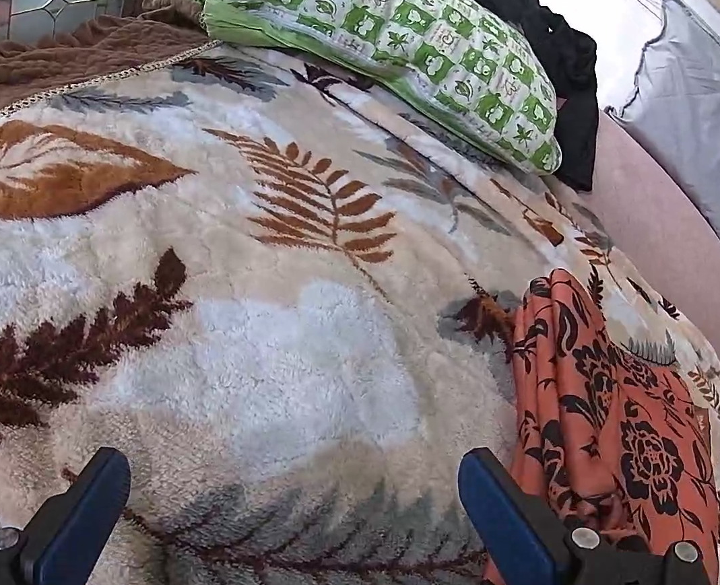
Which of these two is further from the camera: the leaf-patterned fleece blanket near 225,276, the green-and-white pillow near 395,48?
In this photo, of the leaf-patterned fleece blanket near 225,276 and the green-and-white pillow near 395,48, the more distant one is the green-and-white pillow.
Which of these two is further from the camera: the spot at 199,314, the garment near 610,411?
In this photo, of the spot at 199,314 and the garment near 610,411, the more distant one is the garment near 610,411.
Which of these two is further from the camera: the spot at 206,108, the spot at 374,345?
In this photo, of the spot at 206,108 and the spot at 374,345, the more distant one is the spot at 206,108.
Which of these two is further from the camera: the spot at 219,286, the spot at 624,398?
In this photo, of the spot at 219,286 and the spot at 624,398, the more distant one is the spot at 624,398.
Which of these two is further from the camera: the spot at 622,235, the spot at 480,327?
In this photo, of the spot at 622,235 and the spot at 480,327, the more distant one is the spot at 622,235.
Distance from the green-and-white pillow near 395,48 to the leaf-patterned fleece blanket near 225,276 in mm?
The leaf-patterned fleece blanket near 225,276 and the green-and-white pillow near 395,48 are 394 millimeters apart.
